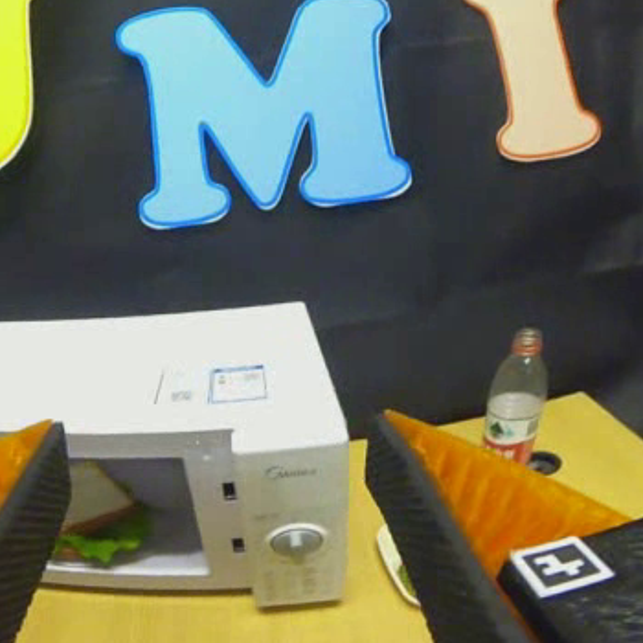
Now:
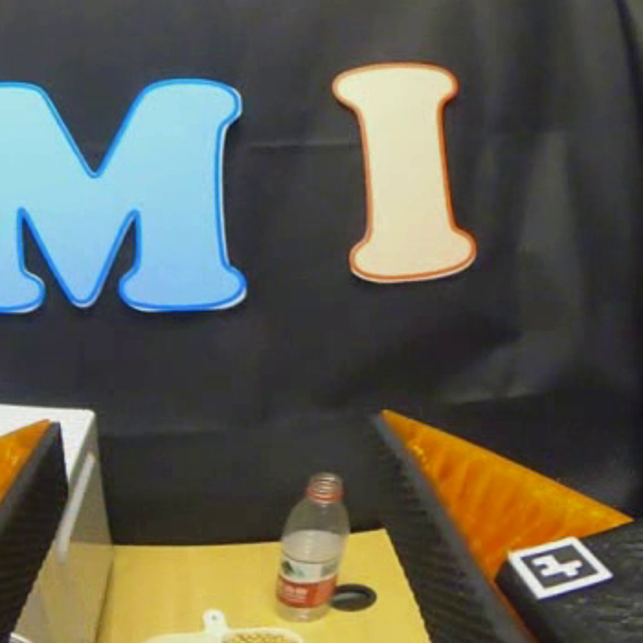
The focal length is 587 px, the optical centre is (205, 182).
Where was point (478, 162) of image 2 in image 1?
[592, 52]
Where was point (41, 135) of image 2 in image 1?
[213, 52]
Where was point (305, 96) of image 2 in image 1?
[439, 1]
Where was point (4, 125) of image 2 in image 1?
[177, 47]
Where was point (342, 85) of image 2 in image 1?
out of view
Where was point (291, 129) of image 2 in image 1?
[431, 31]
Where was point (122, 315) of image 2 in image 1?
[304, 213]
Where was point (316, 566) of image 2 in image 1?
[523, 424]
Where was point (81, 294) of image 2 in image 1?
[265, 197]
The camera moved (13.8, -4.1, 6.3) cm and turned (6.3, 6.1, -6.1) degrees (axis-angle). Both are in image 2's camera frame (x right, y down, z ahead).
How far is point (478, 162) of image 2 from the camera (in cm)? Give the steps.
In image 1: (592, 52)
Lens distortion: too large to triangulate
Estimated depth ≈ 70.1 cm
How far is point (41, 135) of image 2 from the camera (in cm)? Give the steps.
In image 1: (213, 52)
Lens distortion: too large to triangulate
Estimated depth ≈ 64.7 cm
